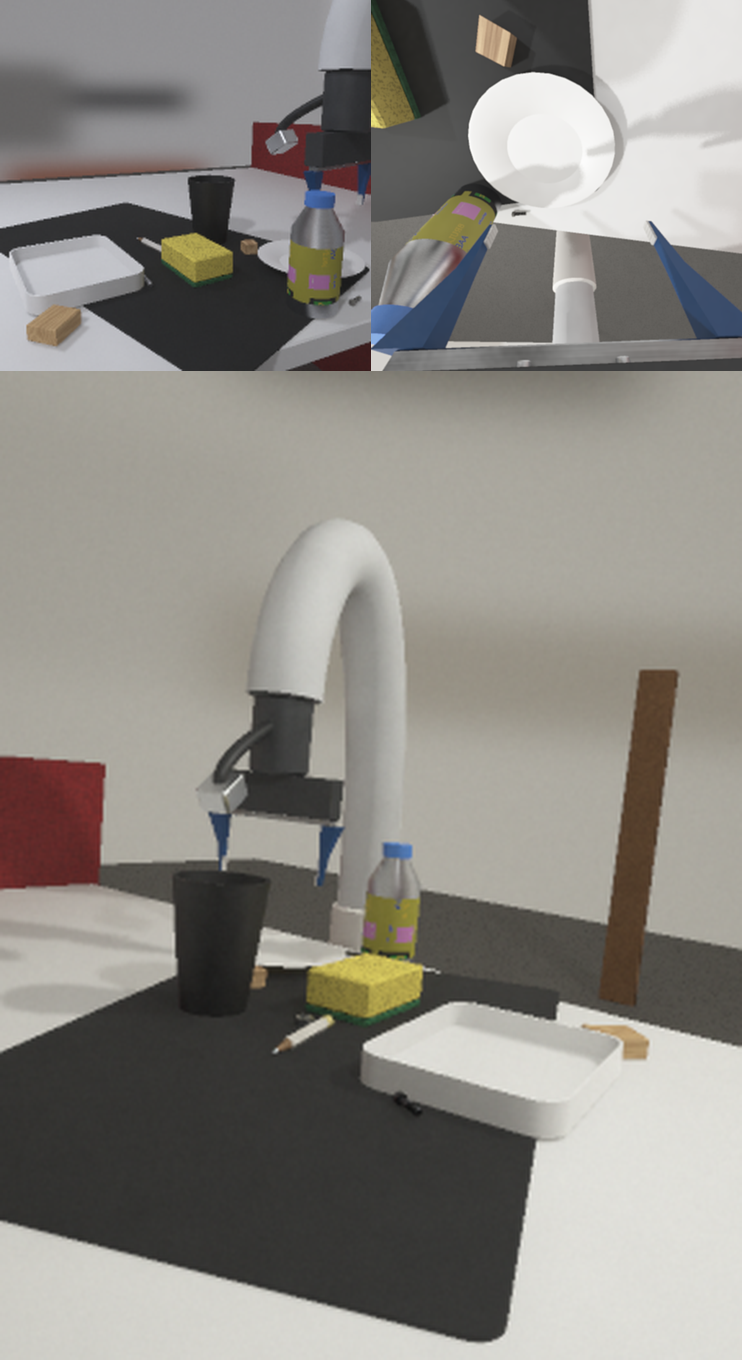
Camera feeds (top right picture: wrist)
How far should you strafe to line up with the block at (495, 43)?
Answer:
left 5 centimeters
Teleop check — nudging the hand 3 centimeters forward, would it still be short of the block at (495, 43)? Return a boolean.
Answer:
true
